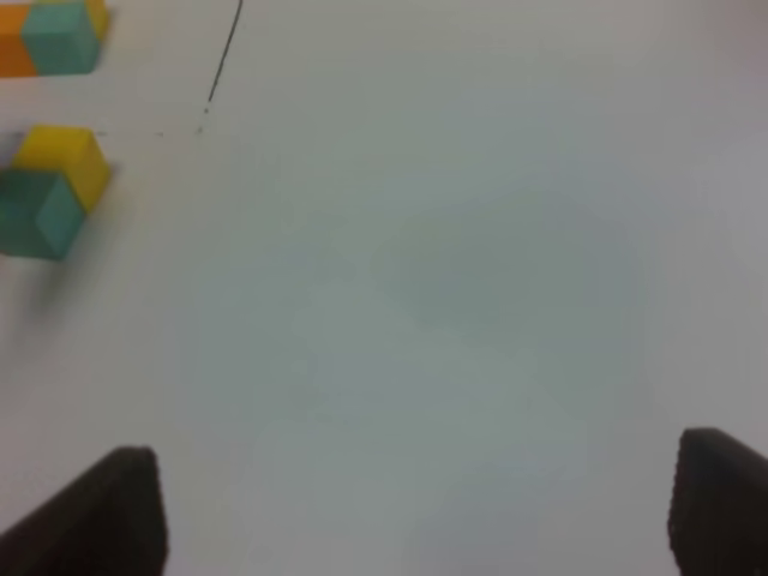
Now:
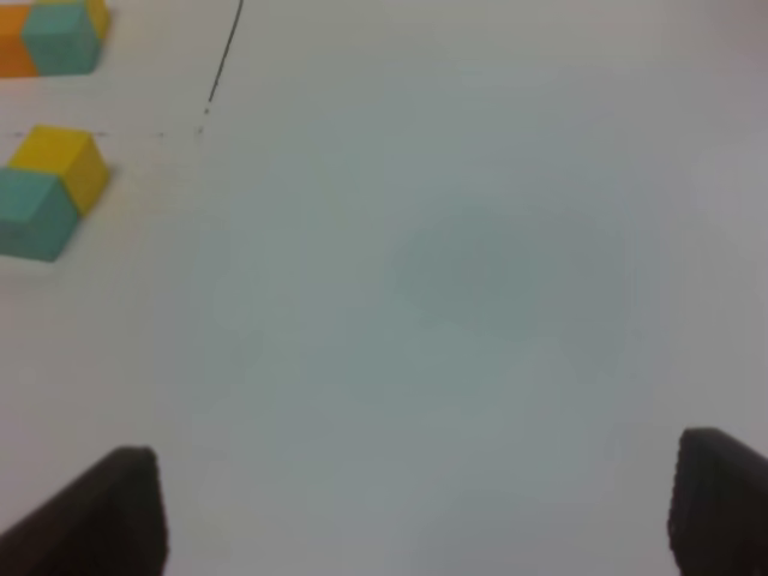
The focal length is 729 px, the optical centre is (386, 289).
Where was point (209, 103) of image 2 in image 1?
[209, 102]
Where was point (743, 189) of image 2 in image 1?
[741, 184]
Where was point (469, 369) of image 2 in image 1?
[472, 364]
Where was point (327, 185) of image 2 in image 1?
[328, 183]
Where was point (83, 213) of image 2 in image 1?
[87, 212]
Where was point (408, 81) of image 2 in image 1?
[408, 78]
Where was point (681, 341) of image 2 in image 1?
[681, 335]
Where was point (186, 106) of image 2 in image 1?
[187, 104]
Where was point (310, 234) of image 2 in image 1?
[312, 232]
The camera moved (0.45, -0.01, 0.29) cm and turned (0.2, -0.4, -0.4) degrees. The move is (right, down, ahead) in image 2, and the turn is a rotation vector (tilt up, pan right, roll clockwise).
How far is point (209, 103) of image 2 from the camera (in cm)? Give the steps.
Same point in image 1: (209, 102)
Lens distortion: small
Corrected for the turn = (209, 102) rotated by (-0.2, 0.4, 0.4) degrees = (216, 104)
Disparity in x = 216 - 209 = 7 px, too small to triangulate
Depth ≈ 52.7 cm
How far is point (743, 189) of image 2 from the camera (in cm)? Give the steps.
Same point in image 1: (741, 184)
Lens distortion: small
Corrected for the turn = (741, 184) rotated by (-0.2, 0.4, 0.4) degrees = (748, 189)
Disparity in x = 748 - 743 = 5 px, too small to triangulate
Depth ≈ 47.3 cm
